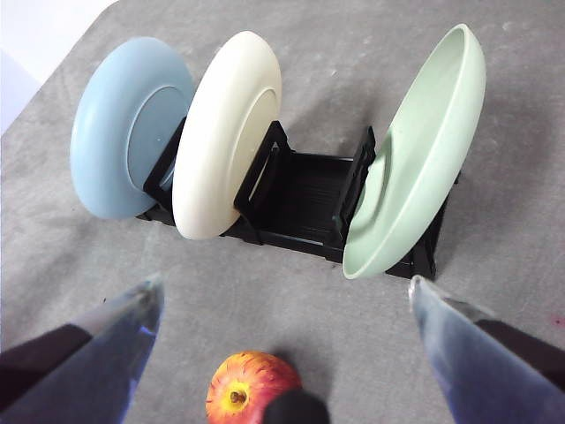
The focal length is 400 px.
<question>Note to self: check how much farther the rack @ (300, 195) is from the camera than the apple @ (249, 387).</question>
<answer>approximately 149 millimeters</answer>
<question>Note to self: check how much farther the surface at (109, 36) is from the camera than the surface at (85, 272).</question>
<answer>approximately 335 millimeters</answer>
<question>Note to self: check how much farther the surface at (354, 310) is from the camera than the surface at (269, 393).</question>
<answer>approximately 68 millimeters</answer>
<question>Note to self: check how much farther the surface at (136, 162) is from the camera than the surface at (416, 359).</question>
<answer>approximately 81 millimeters</answer>
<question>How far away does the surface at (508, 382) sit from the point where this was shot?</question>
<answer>approximately 86 millimeters</answer>
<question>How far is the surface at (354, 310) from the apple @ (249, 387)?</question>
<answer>approximately 117 millimeters</answer>
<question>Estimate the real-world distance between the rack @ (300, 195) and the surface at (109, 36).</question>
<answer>approximately 659 millimeters</answer>
